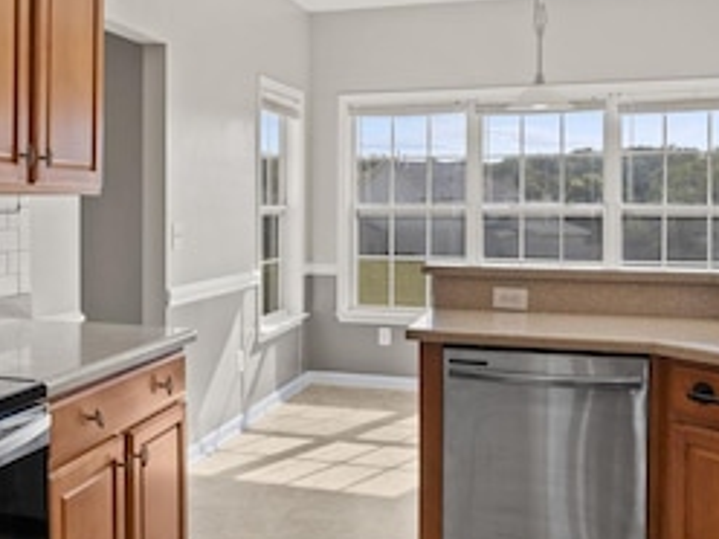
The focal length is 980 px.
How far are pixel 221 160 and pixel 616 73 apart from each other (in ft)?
9.35

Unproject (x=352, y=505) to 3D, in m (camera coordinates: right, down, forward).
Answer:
(-0.05, 1.02, 4.35)

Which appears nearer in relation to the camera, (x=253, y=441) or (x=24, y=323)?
(x=24, y=323)

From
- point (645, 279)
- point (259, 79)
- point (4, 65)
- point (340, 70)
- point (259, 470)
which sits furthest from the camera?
point (340, 70)

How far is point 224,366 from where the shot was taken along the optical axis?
209 inches

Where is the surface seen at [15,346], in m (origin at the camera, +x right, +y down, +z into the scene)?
(-0.97, 0.22, 2.66)

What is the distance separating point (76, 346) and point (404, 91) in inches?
181

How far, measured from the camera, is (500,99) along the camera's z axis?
6.79 meters

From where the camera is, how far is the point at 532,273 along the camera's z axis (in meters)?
3.95

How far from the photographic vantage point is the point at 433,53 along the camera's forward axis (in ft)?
22.4

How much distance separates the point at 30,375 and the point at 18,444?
24 cm

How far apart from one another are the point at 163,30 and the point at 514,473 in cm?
245

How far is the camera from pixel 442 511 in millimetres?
3373

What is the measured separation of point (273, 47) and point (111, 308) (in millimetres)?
2355

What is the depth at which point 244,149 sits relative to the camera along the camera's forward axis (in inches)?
220

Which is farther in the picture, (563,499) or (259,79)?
(259,79)

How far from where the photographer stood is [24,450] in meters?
2.06

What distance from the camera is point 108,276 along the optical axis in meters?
4.52

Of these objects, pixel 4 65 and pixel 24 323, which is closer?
pixel 4 65

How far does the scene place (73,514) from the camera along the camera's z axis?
2.40 m

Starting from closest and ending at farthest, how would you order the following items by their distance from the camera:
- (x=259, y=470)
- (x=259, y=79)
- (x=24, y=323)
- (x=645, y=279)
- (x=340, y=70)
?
(x=24, y=323), (x=645, y=279), (x=259, y=470), (x=259, y=79), (x=340, y=70)

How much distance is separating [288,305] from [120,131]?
2.51m

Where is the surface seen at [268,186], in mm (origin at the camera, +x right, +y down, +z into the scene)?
(-616, -545, 6375)
